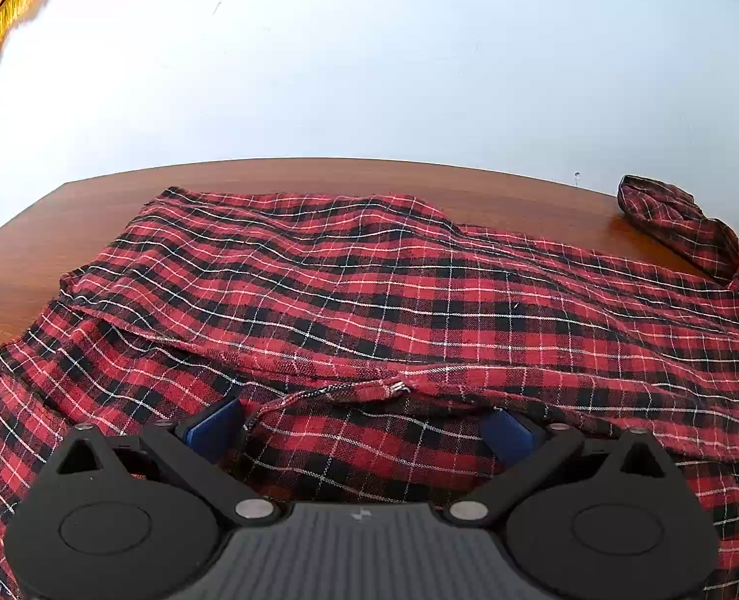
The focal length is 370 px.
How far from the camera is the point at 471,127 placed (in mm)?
469

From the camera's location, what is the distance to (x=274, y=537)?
51 mm

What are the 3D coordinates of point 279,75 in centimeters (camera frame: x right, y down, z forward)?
(-12.8, -32.3, 44.9)

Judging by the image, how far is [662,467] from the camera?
63mm

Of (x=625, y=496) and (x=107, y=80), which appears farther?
(x=107, y=80)

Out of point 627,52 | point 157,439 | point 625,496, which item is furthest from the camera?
point 627,52

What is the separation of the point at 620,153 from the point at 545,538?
59.6cm

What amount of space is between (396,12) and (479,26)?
111 millimetres

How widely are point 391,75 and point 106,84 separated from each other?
19.87 inches

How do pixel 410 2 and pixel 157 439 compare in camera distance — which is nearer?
pixel 157 439

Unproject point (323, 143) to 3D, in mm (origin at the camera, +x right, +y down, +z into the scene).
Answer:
(-68, -230, 508)

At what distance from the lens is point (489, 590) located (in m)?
0.04

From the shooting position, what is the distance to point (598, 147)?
0.45m

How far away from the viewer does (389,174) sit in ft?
1.36

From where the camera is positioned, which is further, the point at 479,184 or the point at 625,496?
the point at 479,184

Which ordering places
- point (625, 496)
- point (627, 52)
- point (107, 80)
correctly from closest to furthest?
1. point (625, 496)
2. point (627, 52)
3. point (107, 80)

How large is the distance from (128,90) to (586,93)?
0.73 metres

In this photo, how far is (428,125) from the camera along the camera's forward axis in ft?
1.56

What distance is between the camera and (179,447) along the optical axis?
7.9 cm

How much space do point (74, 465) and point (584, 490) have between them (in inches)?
4.76

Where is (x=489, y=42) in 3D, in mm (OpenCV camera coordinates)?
(161, -349, 389)

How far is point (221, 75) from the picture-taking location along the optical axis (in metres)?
0.45

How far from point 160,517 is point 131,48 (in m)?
0.69
